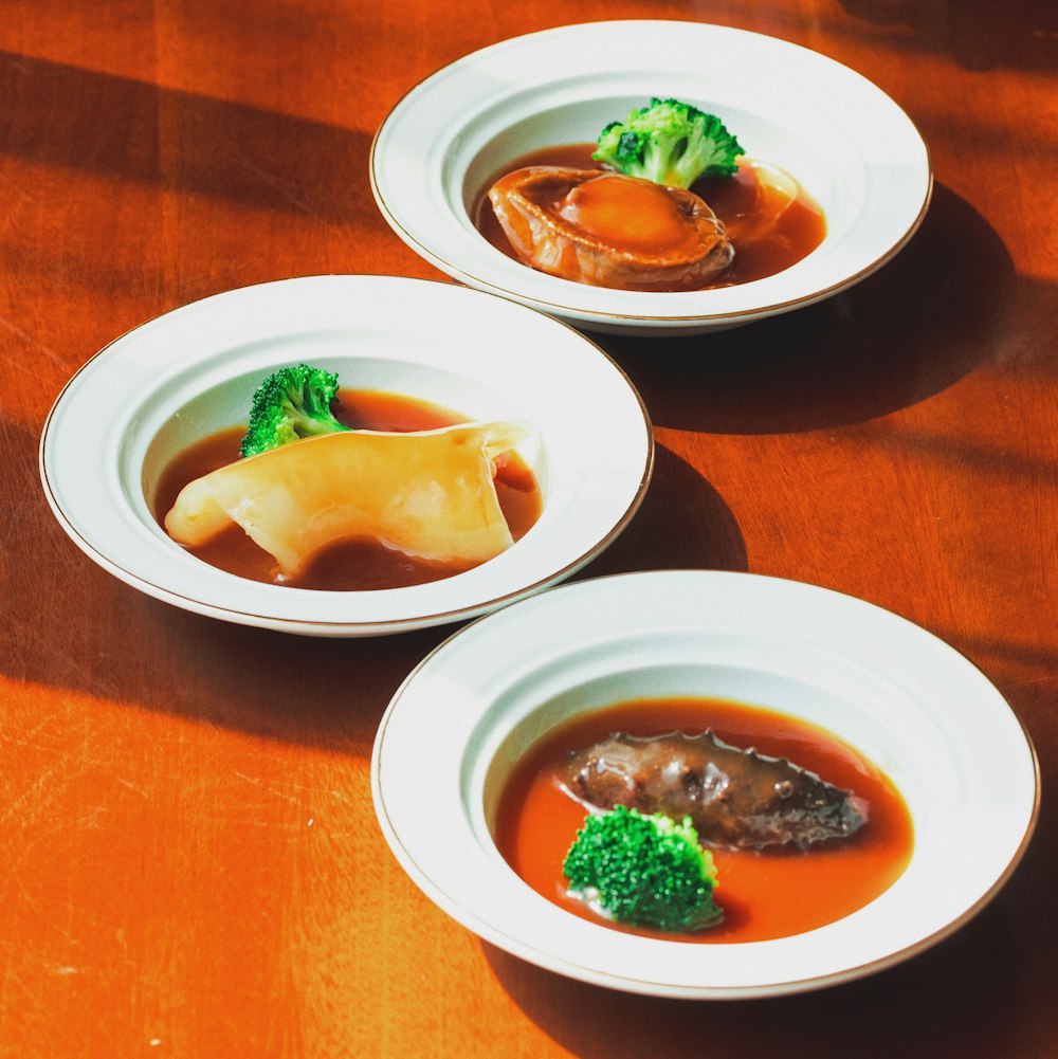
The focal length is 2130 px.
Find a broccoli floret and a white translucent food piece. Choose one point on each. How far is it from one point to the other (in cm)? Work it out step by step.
Broccoli floret: pixel (643, 871), depth ≈ 68.8 cm
White translucent food piece: pixel (359, 495), depth ≈ 85.4 cm
Difference across the image ≈ 16.2 cm
Depth difference = 85.4 − 68.8 = 16.6 cm
Total distance = √(difference across the image² + depth difference²) = √(16.2² + 16.6²) = 23.2 cm
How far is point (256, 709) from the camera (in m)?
0.802
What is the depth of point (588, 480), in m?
0.858
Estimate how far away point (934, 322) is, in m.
1.039
